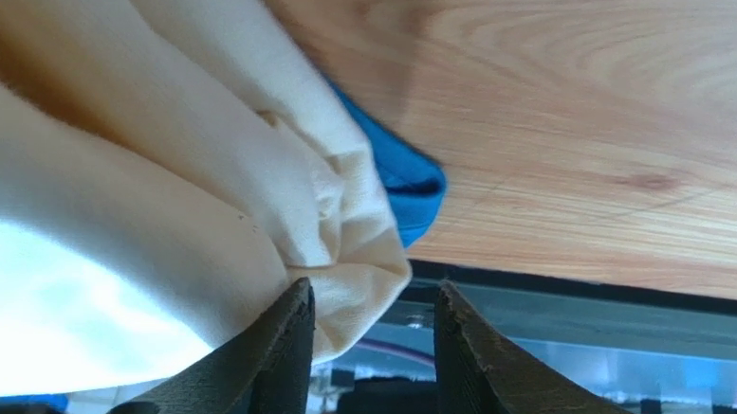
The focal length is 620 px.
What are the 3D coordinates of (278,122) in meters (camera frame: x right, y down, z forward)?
(-0.019, -0.018, 0.129)

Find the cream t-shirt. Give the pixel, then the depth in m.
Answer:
[46,193], 0.091 m

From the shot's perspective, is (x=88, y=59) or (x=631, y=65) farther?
(x=631, y=65)

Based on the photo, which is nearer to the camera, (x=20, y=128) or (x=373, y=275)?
(x=20, y=128)

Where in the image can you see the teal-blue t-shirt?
(395, 171)

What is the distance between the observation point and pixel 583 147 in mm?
161

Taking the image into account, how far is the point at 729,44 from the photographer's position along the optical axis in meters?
0.12

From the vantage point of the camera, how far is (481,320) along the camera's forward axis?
0.12 meters

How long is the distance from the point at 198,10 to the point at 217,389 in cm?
6.4

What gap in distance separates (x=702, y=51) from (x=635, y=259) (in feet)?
0.49

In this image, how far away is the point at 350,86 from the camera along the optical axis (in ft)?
0.47

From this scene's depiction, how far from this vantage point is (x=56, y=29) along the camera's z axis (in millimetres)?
95

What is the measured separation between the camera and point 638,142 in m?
0.16

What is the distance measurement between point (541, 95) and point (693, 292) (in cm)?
20.5

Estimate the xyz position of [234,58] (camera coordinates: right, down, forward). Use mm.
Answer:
(-25, -28, 116)

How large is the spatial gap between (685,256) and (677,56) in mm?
147

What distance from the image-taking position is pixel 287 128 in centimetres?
13.2

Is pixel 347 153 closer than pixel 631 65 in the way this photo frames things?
No

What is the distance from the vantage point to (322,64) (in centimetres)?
13.5
